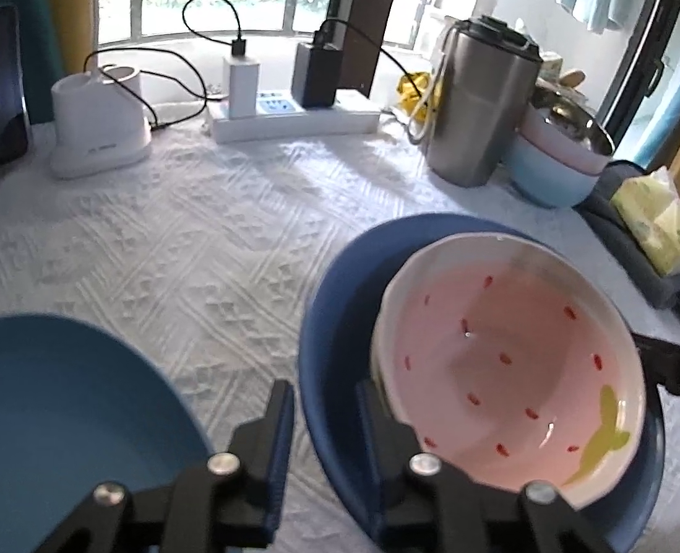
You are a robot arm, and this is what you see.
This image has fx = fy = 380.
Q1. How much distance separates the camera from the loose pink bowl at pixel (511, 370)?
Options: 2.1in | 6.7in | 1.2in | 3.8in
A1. 6.7in

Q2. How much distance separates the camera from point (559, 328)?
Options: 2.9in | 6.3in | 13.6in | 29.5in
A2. 6.3in

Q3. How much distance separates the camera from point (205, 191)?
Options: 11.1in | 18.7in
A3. 11.1in

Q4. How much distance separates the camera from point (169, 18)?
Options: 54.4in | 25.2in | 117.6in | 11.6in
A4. 54.4in

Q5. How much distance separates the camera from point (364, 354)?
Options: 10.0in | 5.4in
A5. 5.4in

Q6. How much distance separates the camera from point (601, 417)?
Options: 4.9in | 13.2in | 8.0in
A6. 4.9in

